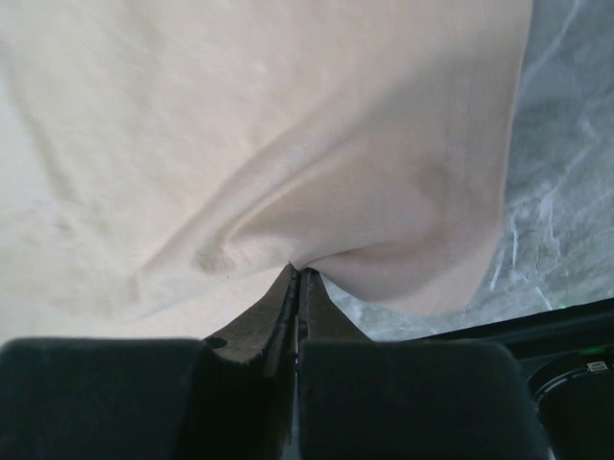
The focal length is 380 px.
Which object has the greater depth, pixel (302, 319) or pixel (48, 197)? I think pixel (48, 197).
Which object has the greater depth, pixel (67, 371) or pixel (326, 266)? I think pixel (326, 266).
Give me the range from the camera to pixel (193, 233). Roughly 18 centimeters.
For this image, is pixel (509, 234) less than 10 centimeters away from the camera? No.
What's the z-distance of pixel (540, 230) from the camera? Depth: 16 centimeters.
